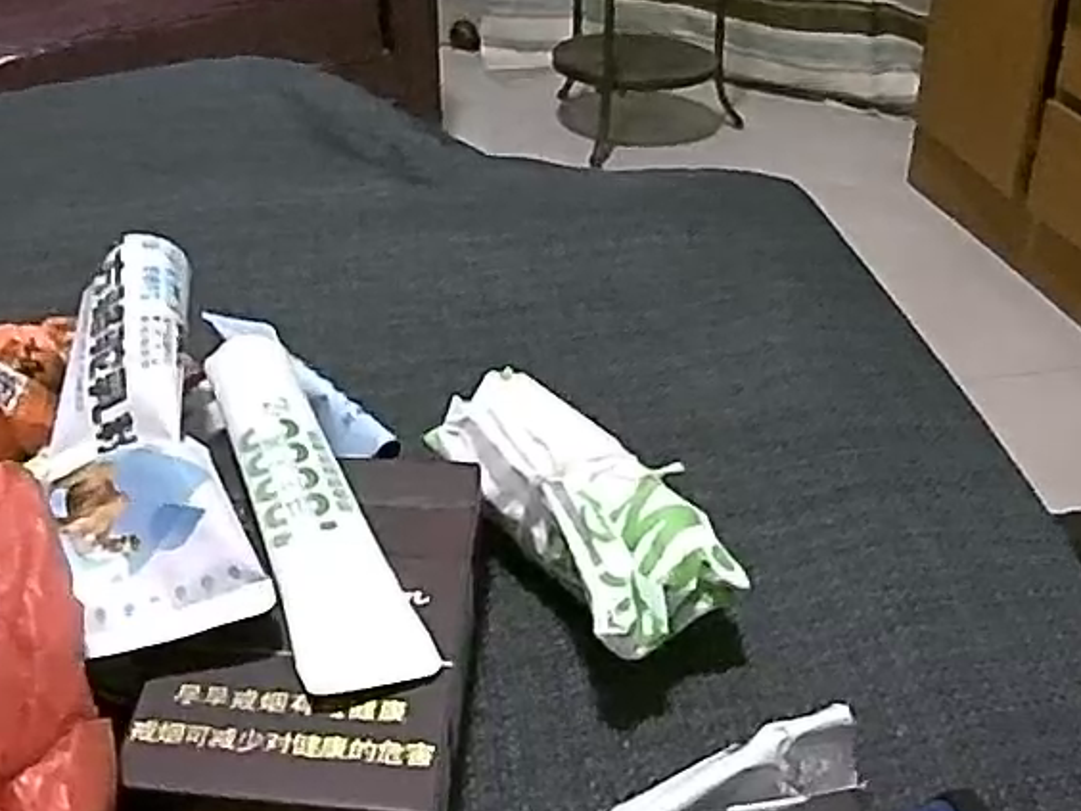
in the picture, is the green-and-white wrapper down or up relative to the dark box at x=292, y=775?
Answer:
up
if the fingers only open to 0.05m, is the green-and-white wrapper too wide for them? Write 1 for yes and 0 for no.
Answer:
0
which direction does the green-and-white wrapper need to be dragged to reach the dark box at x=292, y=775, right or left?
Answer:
left
